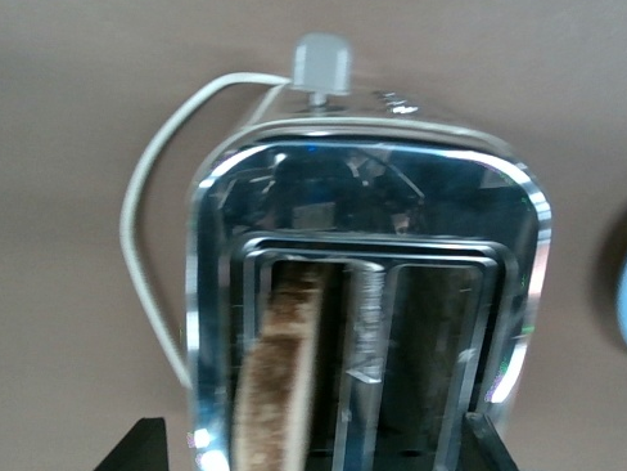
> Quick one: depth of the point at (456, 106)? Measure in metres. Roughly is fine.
0.36
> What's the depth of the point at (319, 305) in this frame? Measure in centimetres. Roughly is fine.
22
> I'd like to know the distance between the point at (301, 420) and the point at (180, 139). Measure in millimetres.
233
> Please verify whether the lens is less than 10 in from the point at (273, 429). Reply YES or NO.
YES
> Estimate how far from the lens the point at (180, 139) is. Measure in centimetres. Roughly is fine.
36
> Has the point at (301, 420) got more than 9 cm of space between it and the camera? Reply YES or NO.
YES
